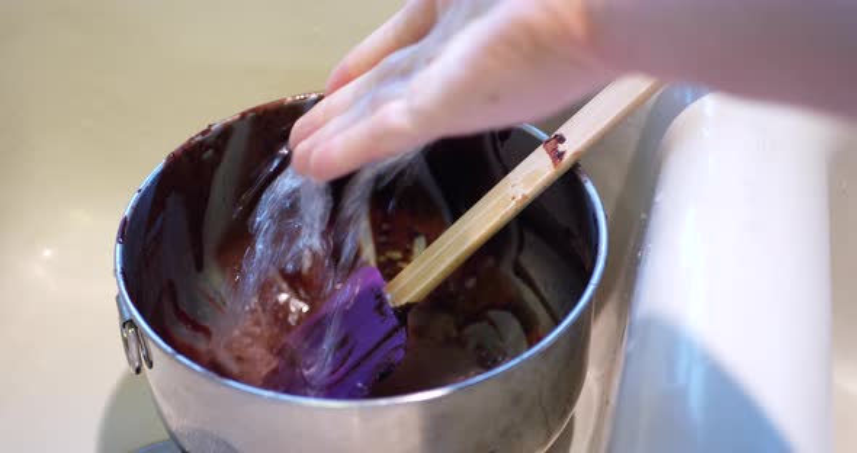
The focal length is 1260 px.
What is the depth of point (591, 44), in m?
0.366
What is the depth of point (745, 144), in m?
0.492
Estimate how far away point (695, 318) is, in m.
0.440
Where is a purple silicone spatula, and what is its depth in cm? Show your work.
Pixel: (371, 301)
Opposite edges: (283, 391), (652, 80)
Apparent span = √((652 - 283)² + (391 - 80)²) = 483 px
Actual span ≈ 20.3 cm
Depth = focal length · actual span / apparent span = 1260 · 20.3 / 483 = 53.0 cm
